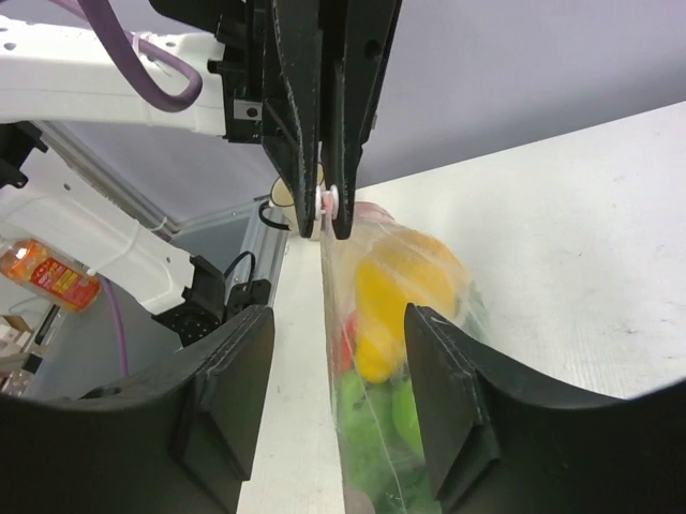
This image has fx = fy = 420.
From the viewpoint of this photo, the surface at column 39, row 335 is 82.8 cm away.
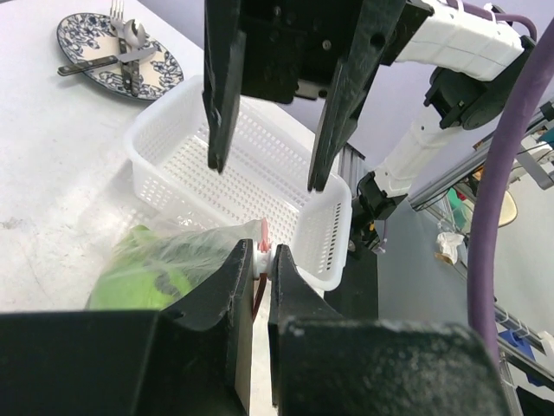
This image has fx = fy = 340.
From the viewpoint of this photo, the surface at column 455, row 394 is 2.9 cm away.
